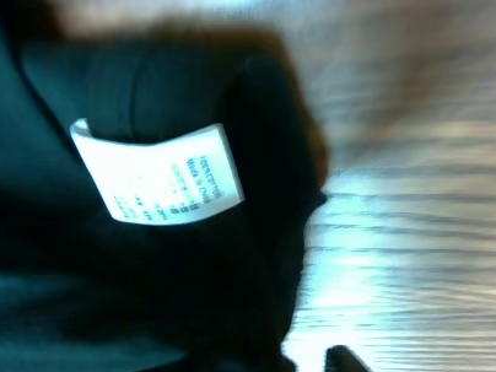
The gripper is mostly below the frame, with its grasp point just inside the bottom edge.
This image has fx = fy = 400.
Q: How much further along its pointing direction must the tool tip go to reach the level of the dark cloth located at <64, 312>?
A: 3.9 cm
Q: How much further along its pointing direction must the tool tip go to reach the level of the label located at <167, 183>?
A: 2.5 cm
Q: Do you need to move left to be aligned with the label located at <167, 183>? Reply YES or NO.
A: YES
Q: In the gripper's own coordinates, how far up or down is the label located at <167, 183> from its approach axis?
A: Up: 3.7 cm
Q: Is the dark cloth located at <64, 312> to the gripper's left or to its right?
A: Left
